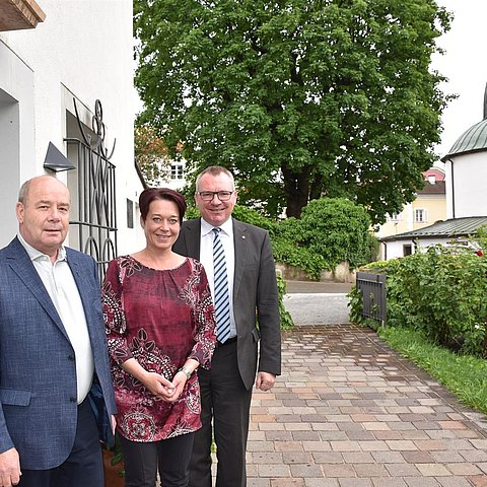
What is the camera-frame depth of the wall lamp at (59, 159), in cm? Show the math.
Edge pixels: (48, 143), (74, 169)
Real span parallel to the image plane: about 24.1 cm
Apparent span = sqrt((74 - 48)^2 + (169 - 143)^2) = 37 px
Focal length: about 620 px
Distance from the camera = focal length * real span / apparent span = 620 * 24.1 / 37 = 403.8 cm
